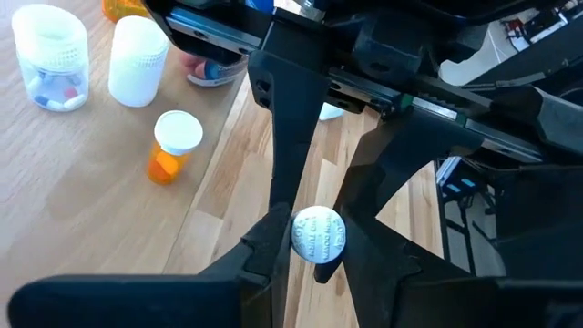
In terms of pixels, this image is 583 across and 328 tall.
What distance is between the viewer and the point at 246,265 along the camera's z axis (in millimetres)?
62

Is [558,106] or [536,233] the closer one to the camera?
[558,106]

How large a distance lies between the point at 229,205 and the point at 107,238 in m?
0.217

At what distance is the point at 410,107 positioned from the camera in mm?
132

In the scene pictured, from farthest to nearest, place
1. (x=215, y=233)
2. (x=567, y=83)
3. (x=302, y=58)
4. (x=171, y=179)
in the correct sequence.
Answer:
(x=567, y=83) → (x=215, y=233) → (x=171, y=179) → (x=302, y=58)

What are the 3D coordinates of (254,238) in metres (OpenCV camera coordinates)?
(-0.010, 0.018, 0.075)

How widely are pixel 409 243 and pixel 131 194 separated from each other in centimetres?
19.0

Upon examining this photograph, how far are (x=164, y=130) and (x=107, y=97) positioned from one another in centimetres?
8.9

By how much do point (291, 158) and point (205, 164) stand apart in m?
0.141

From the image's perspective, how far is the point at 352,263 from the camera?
0.090 metres

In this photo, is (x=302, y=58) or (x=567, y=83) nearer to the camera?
(x=302, y=58)

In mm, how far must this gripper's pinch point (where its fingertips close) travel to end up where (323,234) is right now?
14

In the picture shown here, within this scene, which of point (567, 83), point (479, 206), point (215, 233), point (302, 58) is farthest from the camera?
point (479, 206)

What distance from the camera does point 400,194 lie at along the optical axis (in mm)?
606

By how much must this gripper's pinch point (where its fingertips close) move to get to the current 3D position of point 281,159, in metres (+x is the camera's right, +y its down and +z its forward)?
(-0.015, -0.022, 0.010)

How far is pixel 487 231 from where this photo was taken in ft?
8.030

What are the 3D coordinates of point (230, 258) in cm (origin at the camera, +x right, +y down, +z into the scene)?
(-1.4, 2.0, 6.5)

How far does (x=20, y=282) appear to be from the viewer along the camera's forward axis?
15.5 centimetres

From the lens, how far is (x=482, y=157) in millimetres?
149

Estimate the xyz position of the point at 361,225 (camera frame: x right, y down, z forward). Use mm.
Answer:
(20, 17, 86)

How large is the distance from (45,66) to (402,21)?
0.193 meters

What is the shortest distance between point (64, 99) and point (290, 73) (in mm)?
167

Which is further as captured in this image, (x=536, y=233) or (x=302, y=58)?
(x=536, y=233)

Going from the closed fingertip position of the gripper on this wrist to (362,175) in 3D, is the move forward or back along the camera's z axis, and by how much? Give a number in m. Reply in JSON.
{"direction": "forward", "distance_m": 0.035}

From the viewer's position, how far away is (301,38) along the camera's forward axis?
0.403 ft

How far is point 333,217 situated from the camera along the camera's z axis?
98 millimetres

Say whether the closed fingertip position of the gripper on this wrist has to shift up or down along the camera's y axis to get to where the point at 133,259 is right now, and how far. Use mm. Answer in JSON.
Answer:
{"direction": "down", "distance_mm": 40}
